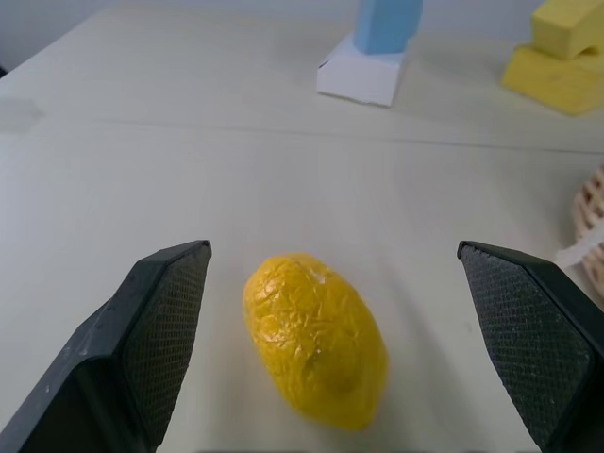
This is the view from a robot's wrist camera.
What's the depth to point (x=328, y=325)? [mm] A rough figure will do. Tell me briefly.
Point (x=328, y=325) sits about 134 millimeters away.
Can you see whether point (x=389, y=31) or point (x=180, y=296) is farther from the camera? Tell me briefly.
Point (x=389, y=31) is the more distant one.
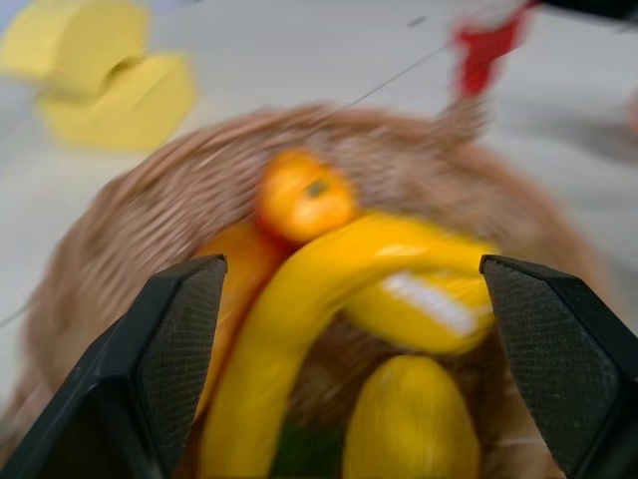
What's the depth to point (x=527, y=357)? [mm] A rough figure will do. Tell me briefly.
Point (x=527, y=357) sits about 83 millimeters away.
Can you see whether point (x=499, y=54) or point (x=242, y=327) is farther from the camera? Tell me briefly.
Point (x=242, y=327) is the more distant one.
